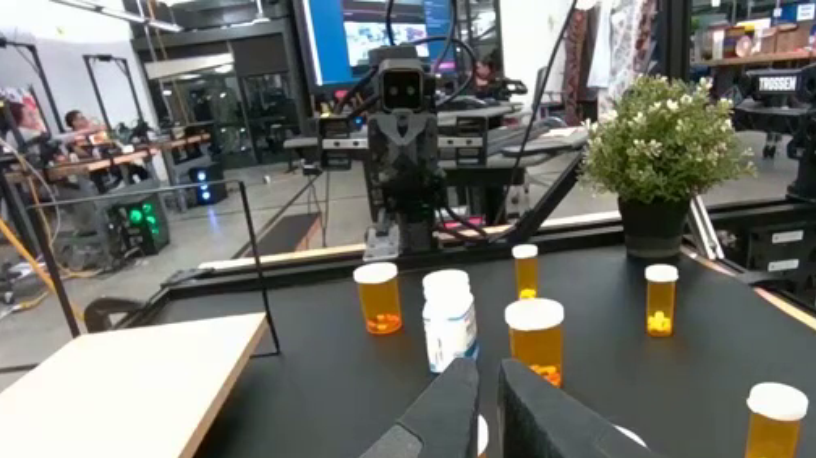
to line up with the gripper, the round white cap at (777, 402) should go in the frame to the left.
Pushing the white bottle to the round white cap at (777, 402) moves it, in depth from the camera, closer
Compared with the white bottle, the round white cap at (777, 402) sits to the right in the photo.
The white bottle is the target; the vertical direction the round white cap at (777, 402) needs to travel in the image is up.
